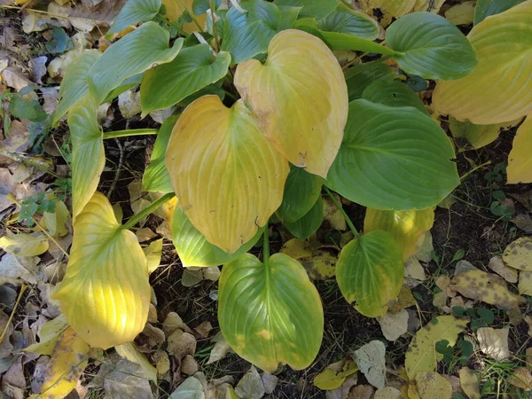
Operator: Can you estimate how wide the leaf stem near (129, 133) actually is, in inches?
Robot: It's about 0.3 in across.
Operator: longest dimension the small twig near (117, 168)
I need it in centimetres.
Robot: I'd guess 8.7 cm.
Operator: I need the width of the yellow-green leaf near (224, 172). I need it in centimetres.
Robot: 15.8 cm or so.
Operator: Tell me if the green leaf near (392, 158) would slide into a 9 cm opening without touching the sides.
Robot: no
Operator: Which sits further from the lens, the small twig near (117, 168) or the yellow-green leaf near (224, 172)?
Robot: I'd go with the small twig.
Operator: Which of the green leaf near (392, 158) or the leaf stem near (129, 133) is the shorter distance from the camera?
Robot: The green leaf, I think.
